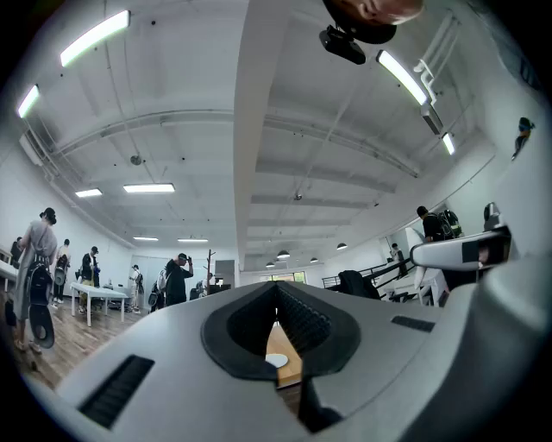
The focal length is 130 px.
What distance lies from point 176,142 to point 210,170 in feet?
3.30

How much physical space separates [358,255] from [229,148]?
7.76 metres

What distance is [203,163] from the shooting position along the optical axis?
2.68 meters

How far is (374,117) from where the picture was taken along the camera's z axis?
1774mm

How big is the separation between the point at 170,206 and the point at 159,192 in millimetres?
739

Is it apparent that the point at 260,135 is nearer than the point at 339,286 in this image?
Yes

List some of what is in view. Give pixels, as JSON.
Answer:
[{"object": "plate", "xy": [274, 360]}]

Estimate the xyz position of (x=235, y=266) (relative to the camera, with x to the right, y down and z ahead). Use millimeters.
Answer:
(-2020, 2282, 6001)

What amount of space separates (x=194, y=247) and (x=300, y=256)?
648.5 centimetres

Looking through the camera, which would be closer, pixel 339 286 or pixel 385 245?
pixel 339 286

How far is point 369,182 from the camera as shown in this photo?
3.94m

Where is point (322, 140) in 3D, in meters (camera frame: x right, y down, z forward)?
(0.872, -1.518, 2.196)

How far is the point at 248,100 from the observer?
0.65m

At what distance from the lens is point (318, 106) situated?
165.8 cm

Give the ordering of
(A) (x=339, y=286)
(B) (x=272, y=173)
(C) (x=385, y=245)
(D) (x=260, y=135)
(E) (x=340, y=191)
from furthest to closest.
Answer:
(C) (x=385, y=245) → (E) (x=340, y=191) → (B) (x=272, y=173) → (A) (x=339, y=286) → (D) (x=260, y=135)

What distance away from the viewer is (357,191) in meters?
4.41

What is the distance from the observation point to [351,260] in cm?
680.4

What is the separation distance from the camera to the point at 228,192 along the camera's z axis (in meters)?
3.72
